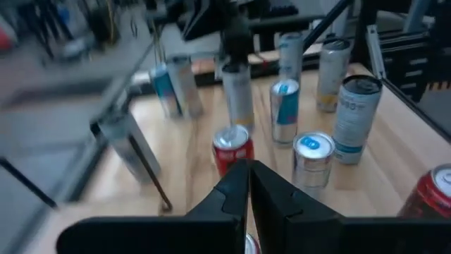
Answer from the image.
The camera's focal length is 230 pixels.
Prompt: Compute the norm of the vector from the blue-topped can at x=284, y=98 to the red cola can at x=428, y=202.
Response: 237 mm.

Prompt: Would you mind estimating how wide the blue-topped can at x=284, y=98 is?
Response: 48 mm.

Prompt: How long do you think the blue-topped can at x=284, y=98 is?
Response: 131 mm.

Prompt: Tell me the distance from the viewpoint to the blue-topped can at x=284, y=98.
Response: 401 mm.

